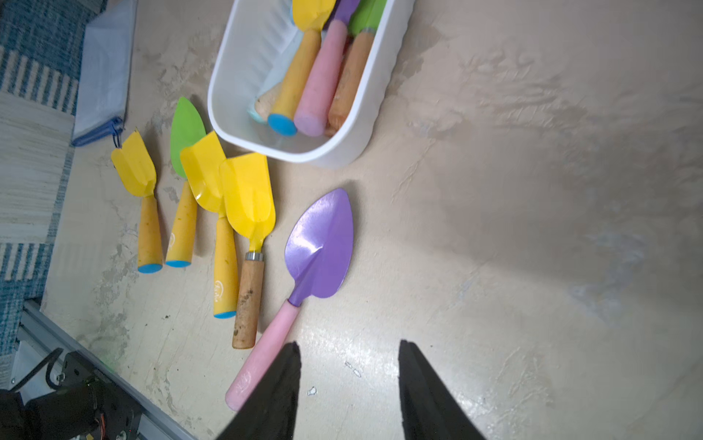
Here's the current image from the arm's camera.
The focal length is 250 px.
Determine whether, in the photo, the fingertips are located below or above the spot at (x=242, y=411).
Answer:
above
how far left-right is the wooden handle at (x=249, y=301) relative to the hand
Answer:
left 4.0 inches
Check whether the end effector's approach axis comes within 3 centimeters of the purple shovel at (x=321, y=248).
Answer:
no
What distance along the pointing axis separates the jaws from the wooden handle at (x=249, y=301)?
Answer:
about 5.0 inches
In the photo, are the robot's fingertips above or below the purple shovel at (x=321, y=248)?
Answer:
below
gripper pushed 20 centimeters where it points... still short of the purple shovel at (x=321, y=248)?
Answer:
no
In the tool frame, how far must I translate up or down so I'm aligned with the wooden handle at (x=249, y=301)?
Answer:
down 3.8 inches
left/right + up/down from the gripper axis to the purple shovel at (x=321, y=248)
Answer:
left 1.1 inches, then down 1.9 inches
